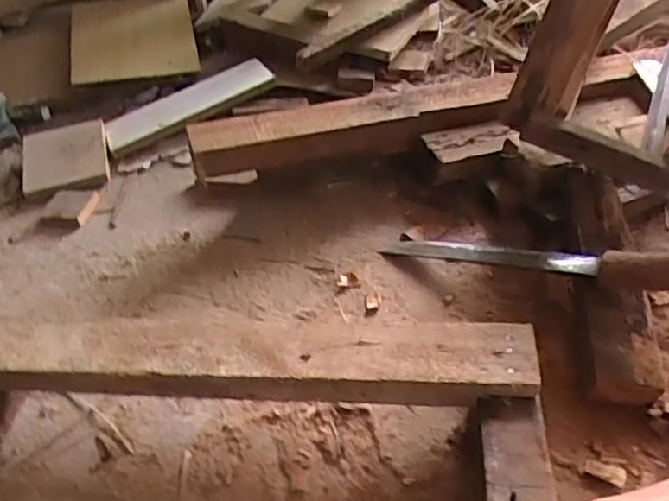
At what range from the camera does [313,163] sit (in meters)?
0.75

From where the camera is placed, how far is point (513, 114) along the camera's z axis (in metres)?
0.70

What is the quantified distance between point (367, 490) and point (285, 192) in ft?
1.27

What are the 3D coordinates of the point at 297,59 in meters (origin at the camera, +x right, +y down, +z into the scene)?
(-0.055, -0.288, 0.929)

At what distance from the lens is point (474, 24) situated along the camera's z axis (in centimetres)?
104.5

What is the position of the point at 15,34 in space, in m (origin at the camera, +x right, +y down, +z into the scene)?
(-0.583, -0.395, 1.126)

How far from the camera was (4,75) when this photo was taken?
1.02 meters

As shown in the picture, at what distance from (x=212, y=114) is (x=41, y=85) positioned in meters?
0.30

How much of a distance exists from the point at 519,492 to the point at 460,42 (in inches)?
30.95

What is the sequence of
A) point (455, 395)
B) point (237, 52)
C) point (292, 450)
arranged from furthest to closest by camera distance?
point (237, 52) > point (292, 450) > point (455, 395)

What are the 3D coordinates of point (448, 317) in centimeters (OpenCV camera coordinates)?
(11.8, 7.0, 64.1)

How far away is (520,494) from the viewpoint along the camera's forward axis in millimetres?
424

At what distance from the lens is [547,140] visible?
656mm

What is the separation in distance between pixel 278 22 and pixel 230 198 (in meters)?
0.36

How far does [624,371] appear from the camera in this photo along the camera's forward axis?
0.54 metres

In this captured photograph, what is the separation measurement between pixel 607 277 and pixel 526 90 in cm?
23.2

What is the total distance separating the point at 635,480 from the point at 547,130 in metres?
0.35

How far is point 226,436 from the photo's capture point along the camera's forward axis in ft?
1.82

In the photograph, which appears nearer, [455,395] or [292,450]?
[455,395]

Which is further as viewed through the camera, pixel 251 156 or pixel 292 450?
pixel 251 156

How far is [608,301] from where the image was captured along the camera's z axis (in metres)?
0.56

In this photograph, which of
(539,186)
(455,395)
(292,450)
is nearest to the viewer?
(455,395)

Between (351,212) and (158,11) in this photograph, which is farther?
(158,11)
